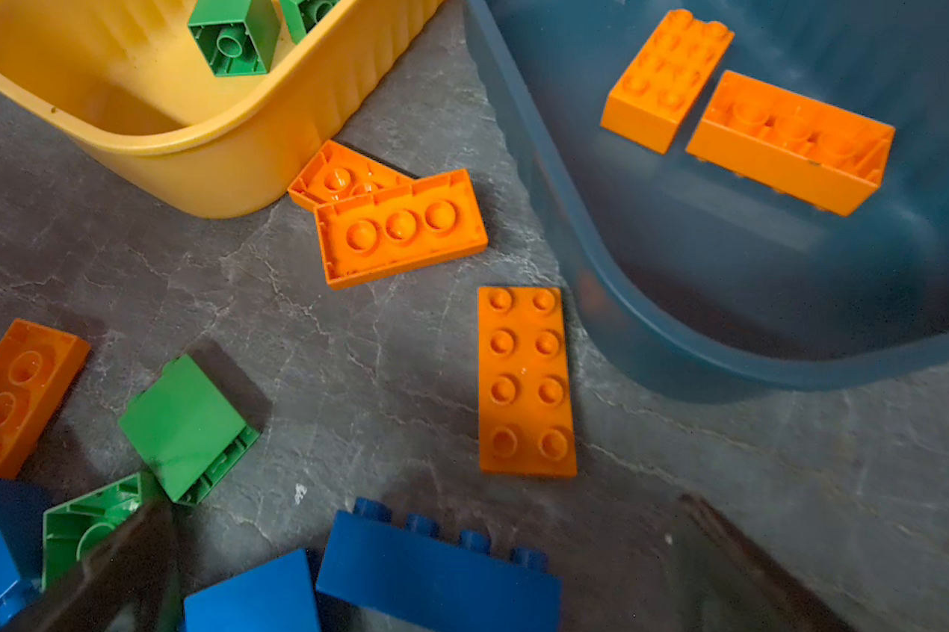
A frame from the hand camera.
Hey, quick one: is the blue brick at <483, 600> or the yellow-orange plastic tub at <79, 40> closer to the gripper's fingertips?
The blue brick
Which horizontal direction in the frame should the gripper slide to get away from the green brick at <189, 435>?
Right
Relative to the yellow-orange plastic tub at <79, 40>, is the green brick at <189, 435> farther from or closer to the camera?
Closer
